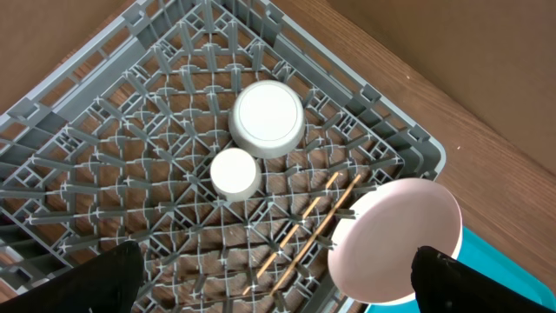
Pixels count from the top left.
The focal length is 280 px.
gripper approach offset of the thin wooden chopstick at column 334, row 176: 33.8cm.
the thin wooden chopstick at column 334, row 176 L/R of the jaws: Right.
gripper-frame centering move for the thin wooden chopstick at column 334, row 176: Right 9.3cm, then down 16.5cm.
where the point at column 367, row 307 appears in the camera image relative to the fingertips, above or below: Below.
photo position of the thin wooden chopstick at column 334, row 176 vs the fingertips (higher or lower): Higher.
